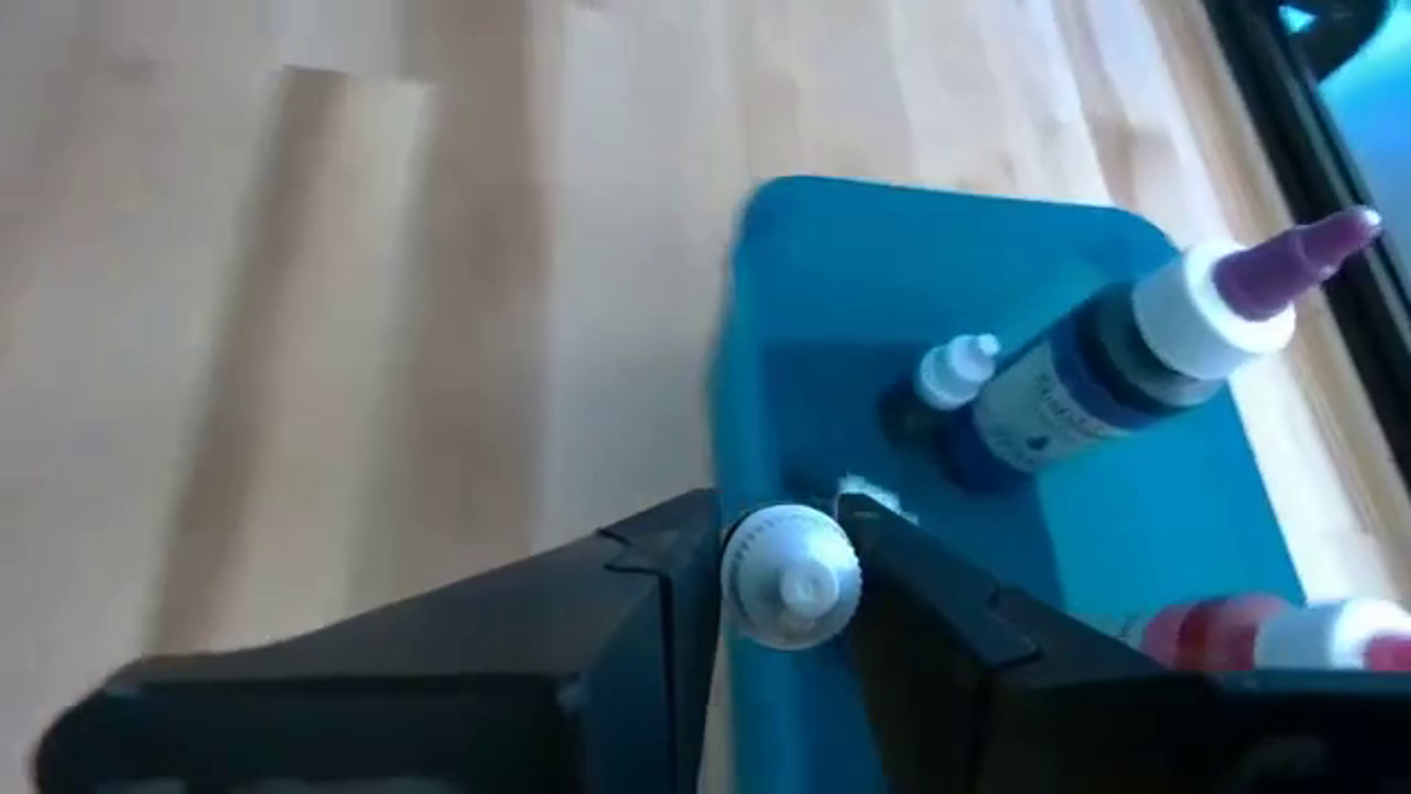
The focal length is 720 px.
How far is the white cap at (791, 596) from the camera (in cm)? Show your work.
Physical span ≈ 1.7 cm
Opposite edges: (791, 506), (791, 649)
Apparent span = 649 − 506 = 143 px
Depth = focal length × physical span ÷ apparent span = 720 × 1.7 ÷ 143 = 8.6 cm
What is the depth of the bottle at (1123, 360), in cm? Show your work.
Physical span ≈ 11.4 cm
Opposite edges: (941, 447), (1367, 244)
Apparent span = √((1367 − 941)² + (447 − 244)²) = 472 px
Depth = focal length × physical span ÷ apparent span = 720 × 11.4 ÷ 472 = 17.4 cm
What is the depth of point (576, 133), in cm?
24.3
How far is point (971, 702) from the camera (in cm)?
6.2
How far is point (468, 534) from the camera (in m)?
0.19
